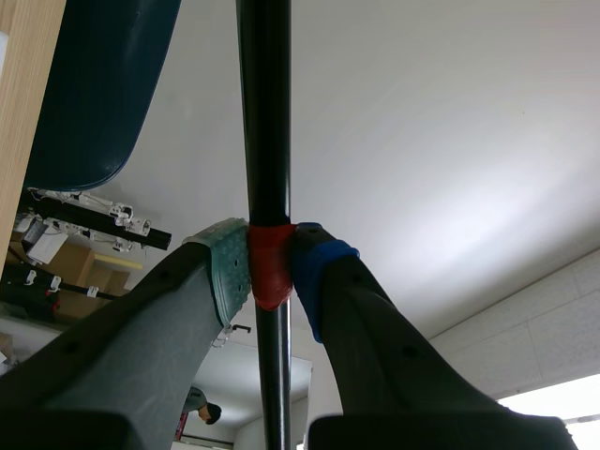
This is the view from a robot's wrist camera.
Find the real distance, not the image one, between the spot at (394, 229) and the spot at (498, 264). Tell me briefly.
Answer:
The spot at (394, 229) and the spot at (498, 264) sit about 0.59 m from each other.
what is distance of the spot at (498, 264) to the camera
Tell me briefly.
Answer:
The distance from the camera to the spot at (498, 264) is 1.79 m.
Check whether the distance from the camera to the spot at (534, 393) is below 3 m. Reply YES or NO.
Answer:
YES
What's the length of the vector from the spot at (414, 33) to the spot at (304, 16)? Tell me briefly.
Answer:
As the crow flies, the spot at (414, 33) to the spot at (304, 16) is 0.31 m.
